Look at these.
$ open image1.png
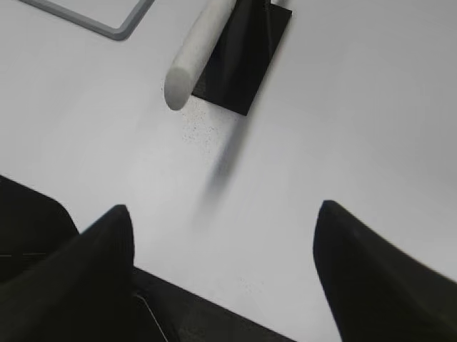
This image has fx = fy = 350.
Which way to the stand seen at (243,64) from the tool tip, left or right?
right

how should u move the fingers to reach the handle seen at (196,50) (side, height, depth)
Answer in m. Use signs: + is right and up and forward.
(-0.017, 0.042, 0.140)

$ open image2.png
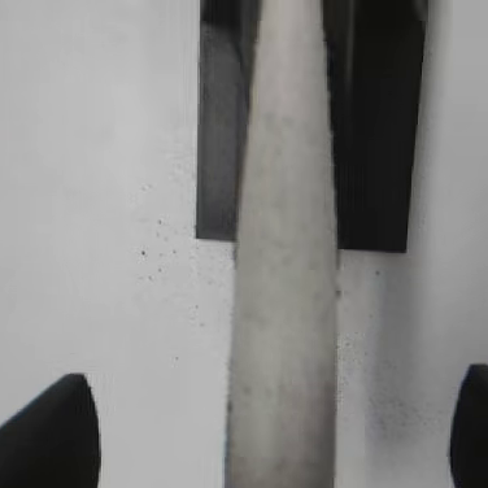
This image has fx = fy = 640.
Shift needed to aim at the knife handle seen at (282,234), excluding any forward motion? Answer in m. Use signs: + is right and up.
(0.001, 0.041)

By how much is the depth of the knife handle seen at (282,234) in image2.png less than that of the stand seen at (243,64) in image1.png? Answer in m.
0.296

